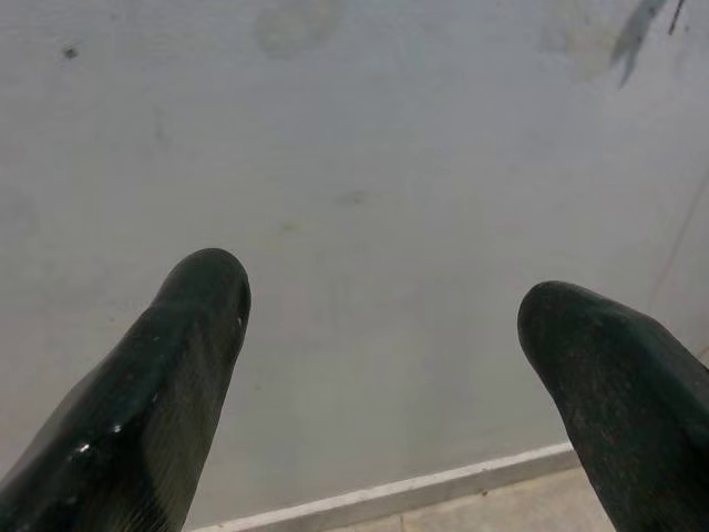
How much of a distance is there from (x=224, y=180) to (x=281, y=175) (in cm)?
5.4

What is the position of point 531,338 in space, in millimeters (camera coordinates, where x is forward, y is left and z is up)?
(100, -38, -16)

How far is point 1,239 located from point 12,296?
6.4cm

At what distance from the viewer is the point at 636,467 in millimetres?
67

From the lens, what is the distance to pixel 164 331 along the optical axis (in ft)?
0.23

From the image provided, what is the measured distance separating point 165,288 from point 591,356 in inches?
3.01

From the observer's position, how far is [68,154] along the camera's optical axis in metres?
0.38

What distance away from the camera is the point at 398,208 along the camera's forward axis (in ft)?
1.61

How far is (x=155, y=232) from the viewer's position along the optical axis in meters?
0.44

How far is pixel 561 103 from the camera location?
1.547 ft

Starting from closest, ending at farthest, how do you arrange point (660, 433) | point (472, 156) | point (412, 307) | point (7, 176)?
point (660, 433) → point (7, 176) → point (472, 156) → point (412, 307)

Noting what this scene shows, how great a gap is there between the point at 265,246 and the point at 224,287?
39.7 cm

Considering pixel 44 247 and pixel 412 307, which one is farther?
pixel 412 307

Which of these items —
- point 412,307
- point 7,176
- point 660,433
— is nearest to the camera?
point 660,433

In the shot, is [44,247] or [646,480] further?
[44,247]

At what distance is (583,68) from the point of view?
0.46 metres

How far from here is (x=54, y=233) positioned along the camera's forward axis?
0.42 meters

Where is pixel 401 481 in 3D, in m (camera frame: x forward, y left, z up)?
(0.819, -0.078, -0.395)

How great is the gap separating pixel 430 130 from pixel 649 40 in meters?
0.24

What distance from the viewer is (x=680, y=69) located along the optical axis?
486mm

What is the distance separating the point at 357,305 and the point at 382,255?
2.91 inches

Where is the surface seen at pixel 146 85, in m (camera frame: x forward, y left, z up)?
(0.369, 0.174, 0.147)

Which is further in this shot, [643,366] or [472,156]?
[472,156]
